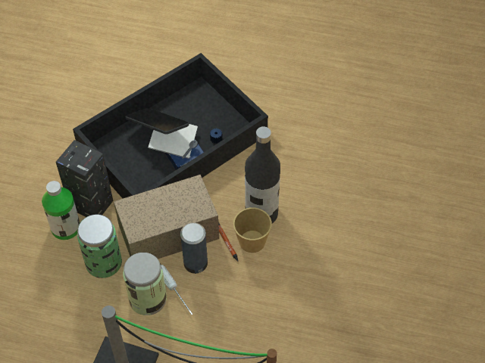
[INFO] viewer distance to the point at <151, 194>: 2.03m
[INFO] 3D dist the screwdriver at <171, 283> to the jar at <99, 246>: 0.18m
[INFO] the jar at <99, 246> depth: 1.91m
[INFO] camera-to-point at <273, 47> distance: 2.41m
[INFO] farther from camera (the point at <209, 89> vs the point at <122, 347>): the point at <209, 89>
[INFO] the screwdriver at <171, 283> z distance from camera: 1.99m
